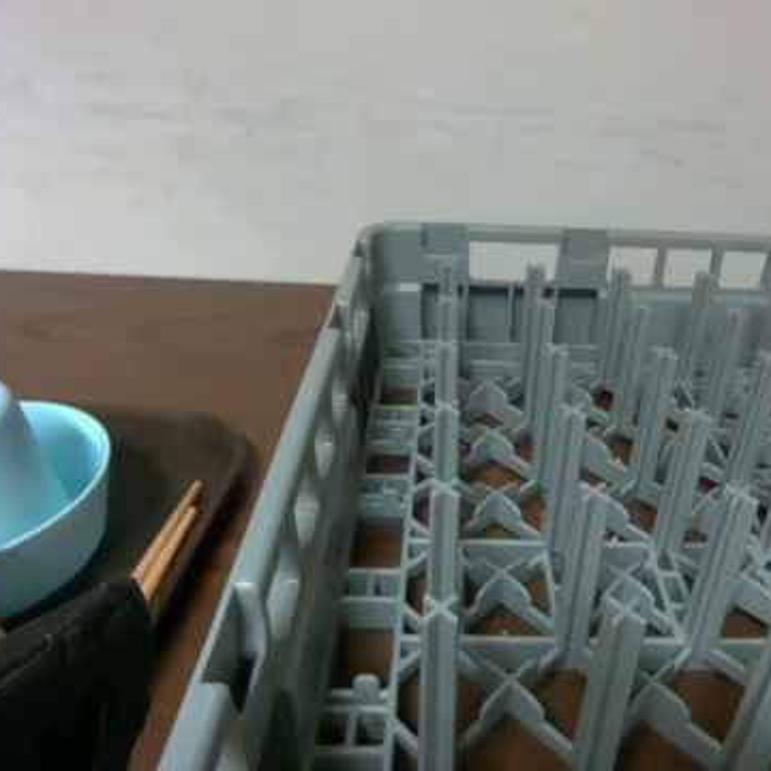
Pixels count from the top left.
Q: What is the fingertip distance to the light-blue bowl located at (18,575)?
A: 26.5 centimeters.
